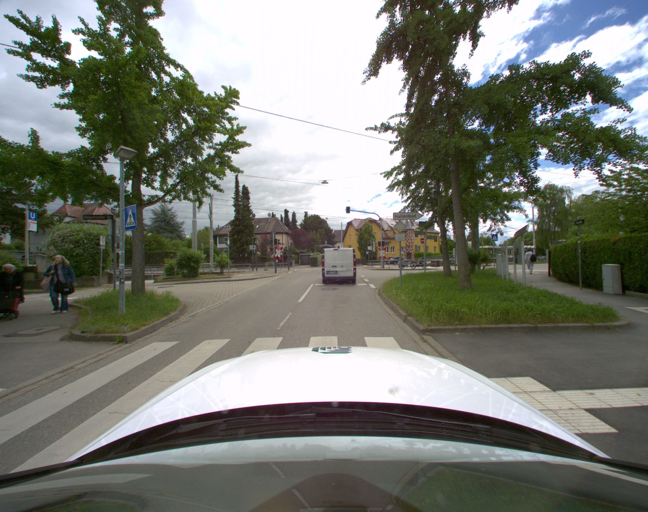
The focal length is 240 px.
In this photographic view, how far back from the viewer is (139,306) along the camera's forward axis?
682 cm

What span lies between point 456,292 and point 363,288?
498cm

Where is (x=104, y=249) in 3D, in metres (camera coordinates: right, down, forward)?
(-14.47, -0.30, 15.63)

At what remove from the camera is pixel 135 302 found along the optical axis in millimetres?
7272

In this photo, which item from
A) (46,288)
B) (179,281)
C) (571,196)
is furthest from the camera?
(571,196)

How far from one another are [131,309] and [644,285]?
48.2 feet

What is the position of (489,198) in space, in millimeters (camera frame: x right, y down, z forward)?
(8001, -2750, 12018)

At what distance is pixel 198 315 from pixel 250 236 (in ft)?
127

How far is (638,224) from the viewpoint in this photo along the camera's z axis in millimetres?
15924

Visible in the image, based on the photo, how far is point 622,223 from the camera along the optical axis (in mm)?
16882

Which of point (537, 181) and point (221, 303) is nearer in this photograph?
point (537, 181)

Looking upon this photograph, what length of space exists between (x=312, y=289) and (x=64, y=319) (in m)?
7.66

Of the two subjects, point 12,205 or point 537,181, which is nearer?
point 537,181

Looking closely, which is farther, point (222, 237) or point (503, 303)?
point (222, 237)

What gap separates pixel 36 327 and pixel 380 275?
1611 centimetres

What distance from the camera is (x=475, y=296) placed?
5.39 m

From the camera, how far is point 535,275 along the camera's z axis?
15.8m

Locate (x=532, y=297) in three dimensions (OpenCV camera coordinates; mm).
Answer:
(4676, 981, 5563)

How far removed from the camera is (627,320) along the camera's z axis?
474 centimetres

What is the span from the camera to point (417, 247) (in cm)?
6327

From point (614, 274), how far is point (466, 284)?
5004mm

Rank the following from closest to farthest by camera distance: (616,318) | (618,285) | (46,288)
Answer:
(616,318), (46,288), (618,285)

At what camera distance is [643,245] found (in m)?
7.19
